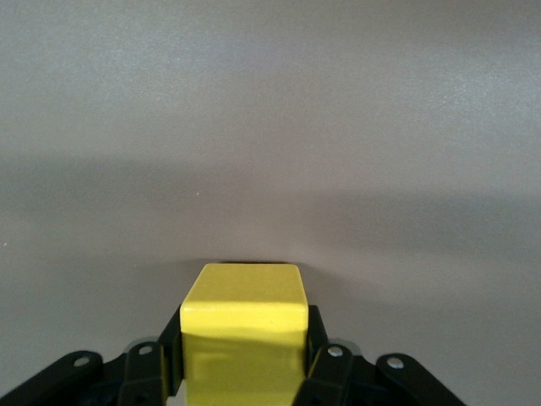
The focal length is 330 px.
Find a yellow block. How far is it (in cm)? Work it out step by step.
Position in the image: (243, 310)
Edge pixels: (182, 334), (305, 334)
Apparent size = 305 - 182 = 123 px
Physical size ≈ 4.8 cm
Distance = focal length · physical size / apparent size = 330 · 4.8 / 123 = 12.9 cm
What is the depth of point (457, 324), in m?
0.182
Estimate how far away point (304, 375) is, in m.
0.132
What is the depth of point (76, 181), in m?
0.176
